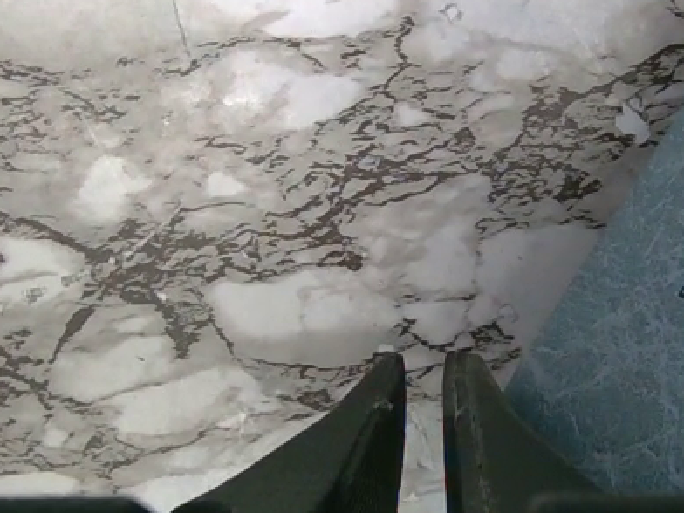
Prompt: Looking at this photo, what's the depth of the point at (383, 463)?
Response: 0.11 meters

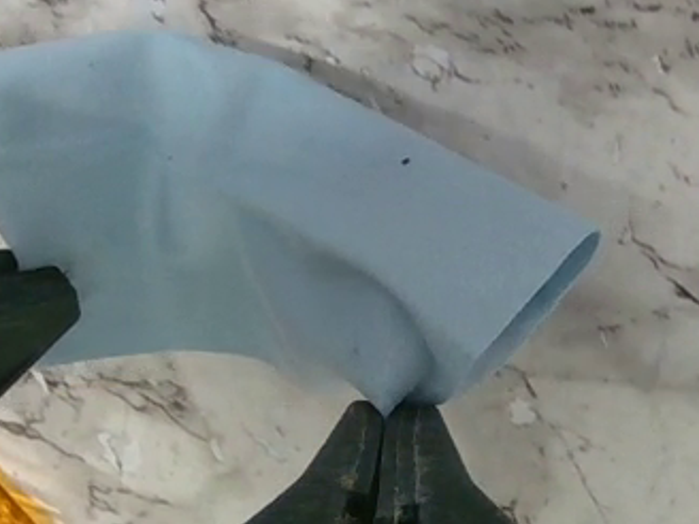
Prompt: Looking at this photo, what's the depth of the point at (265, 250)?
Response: 0.17 meters

